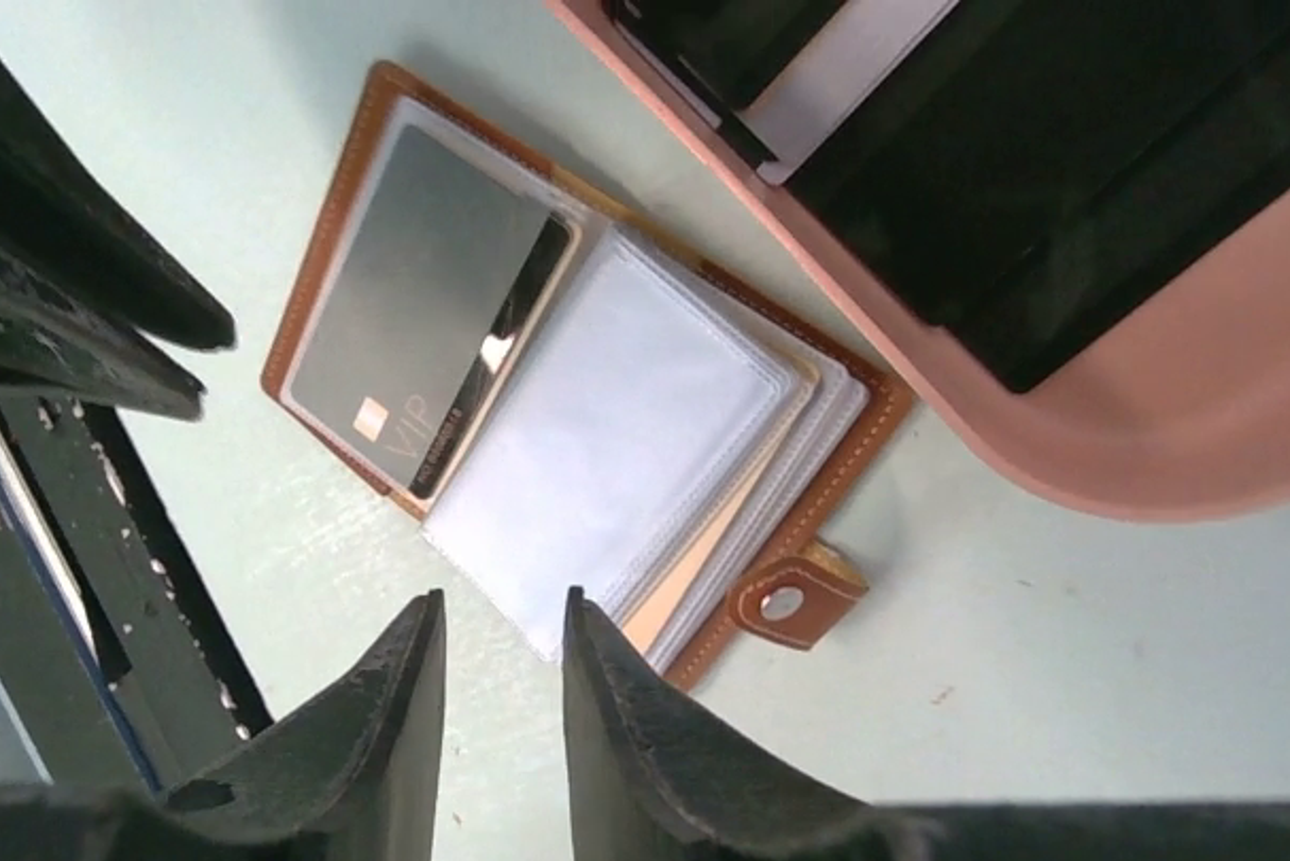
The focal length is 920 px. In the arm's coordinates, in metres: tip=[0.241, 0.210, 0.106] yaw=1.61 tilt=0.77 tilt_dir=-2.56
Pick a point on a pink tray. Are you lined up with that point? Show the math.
Pink tray: pixel (1227, 402)
Where the gripper would land if lowered straight down: (651, 509)
Gap right in the image ≈ 0.108 m
Gap up in the image ≈ 0.031 m
Image right, in the arm's axes = (cos(yaw), sin(yaw)) = (cos(1.61), sin(1.61)) = (-0.039, 0.999)
Image up, in the arm's axes = (-sin(yaw), cos(yaw)) = (-0.999, -0.039)
Move = gap right * image right + gap up * image up = 0.108 * (-0.039, 0.999) + 0.031 * (-0.999, -0.039) = (-0.035, 0.107) m
Target = tip + move = (0.241, 0.210) + (-0.035, 0.107) = (0.206, 0.317) m
Distance to move = sqrt((-0.035)^2 + 0.107^2) = 0.113 m
Lined up (within 0.02 m)? 0.113 >= 0.02, so no
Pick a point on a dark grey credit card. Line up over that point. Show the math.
Dark grey credit card: pixel (455, 249)
Where the gripper would land if lowered straight down: (651, 509)
Gap right in the image ≈ -0.057 m
Gap up in the image ≈ 0.059 m
Image right, in the arm's axes = (cos(yaw), sin(yaw)) = (cos(1.61), sin(1.61)) = (-0.039, 0.999)
Image up, in the arm's axes = (-sin(yaw), cos(yaw)) = (-0.999, -0.039)
Move = gap right * image right + gap up * image up = -0.057 * (-0.039, 0.999) + 0.059 * (-0.999, -0.039) = (-0.057, -0.059) m
Target = tip + move = (0.241, 0.210) + (-0.057, -0.059) = (0.184, 0.151) m
Distance to move = sqrt((-0.057)^2 + (-0.059)^2) = 0.082 m
Already lined up (within 0.02 m)? 0.082 >= 0.02, so no
